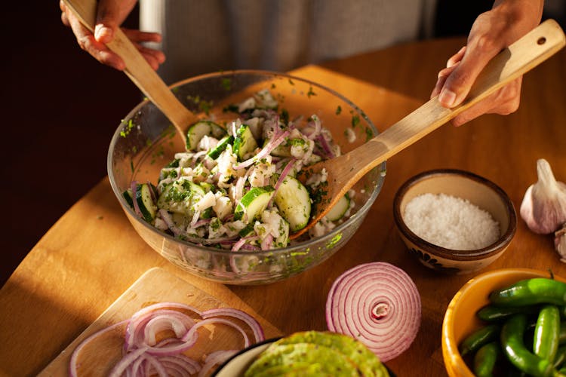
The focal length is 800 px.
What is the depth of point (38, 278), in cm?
69.0
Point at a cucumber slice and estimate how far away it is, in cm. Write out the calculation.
Position in the image: (293, 203)
Opposite edges: (287, 176), (299, 229)
Apparent size = sqrt((299 - 287)^2 + (229 - 176)^2) = 54 px
True size: about 4.6 cm
Distance from the camera = focal length * true size / apparent size = 800 * 4.6 / 54 = 68.1 cm
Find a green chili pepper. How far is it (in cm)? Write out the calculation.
Position in the image: (503, 312)
Opposite edges: (476, 315), (539, 308)
Apparent size = sqrt((539 - 476)^2 + (315 - 308)^2) = 63 px
True size: about 4.9 cm
Distance from the camera = focal length * true size / apparent size = 800 * 4.9 / 63 = 62.2 cm
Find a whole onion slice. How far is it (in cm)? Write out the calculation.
Position in the image: (376, 308)
Opposite edges: (337, 278), (414, 338)
Apparent size = sqrt((414 - 337)^2 + (338 - 278)^2) = 98 px
True size: about 7.9 cm
Distance from the camera = focal length * true size / apparent size = 800 * 7.9 / 98 = 64.5 cm
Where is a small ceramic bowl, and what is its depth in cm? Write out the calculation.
Position in the image: (469, 193)
Opposite edges: (395, 197), (512, 237)
Apparent size = sqrt((512 - 395)^2 + (237 - 197)^2) = 124 px
True size: about 10.9 cm
Distance from the camera = focal length * true size / apparent size = 800 * 10.9 / 124 = 70.3 cm
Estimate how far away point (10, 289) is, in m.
0.679
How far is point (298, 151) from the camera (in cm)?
70.4
